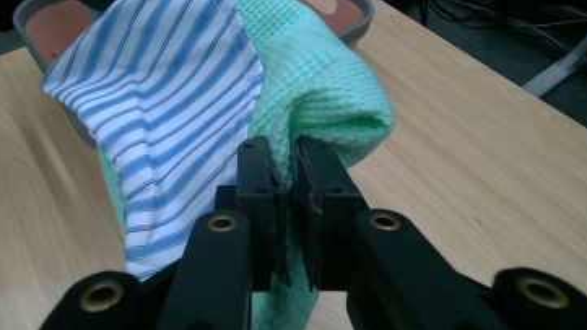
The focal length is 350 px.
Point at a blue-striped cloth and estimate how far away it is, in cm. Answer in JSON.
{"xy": [156, 77], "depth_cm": 13.8}
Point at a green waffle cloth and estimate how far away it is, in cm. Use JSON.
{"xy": [324, 103], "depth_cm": 9.3}
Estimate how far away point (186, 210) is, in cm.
10.9
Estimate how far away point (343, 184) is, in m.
0.08
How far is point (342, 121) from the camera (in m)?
0.10
